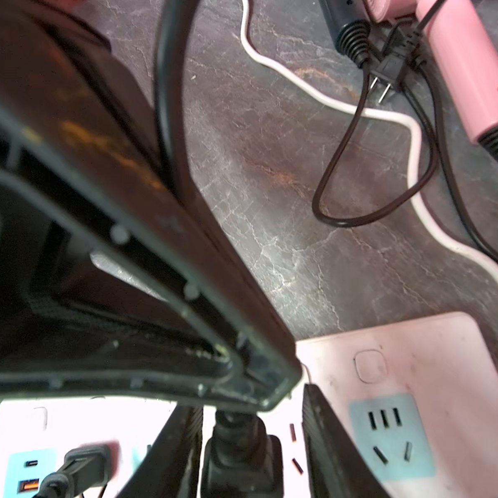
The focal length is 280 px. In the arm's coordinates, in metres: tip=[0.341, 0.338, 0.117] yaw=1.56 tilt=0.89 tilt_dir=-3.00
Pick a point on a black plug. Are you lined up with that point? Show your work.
Black plug: at (238, 457)
Where the gripper would land if it went straight down: (253, 403)
Error right in the picture: about -0.001 m
Error up in the picture: about -0.011 m
Picture right, in the arm's axes = (cos(yaw), sin(yaw)) = (cos(1.56), sin(1.56)) = (0.011, 1.000)
Picture up, in the arm's axes = (-sin(yaw), cos(yaw)) = (-1.000, 0.011)
Move = error right * picture right + error up * picture up = -0.001 * (0.011, 1.000) + (-0.011) * (-1.000, 0.011) = (0.011, -0.001) m
Goal = tip + move = (0.341, 0.338) + (0.011, -0.001) = (0.352, 0.337) m
Length of the move = sqrt(0.011^2 + (-0.001)^2) = 0.011 m
Lined up (within 0.02 m)? 0.011 < 0.02, so yes
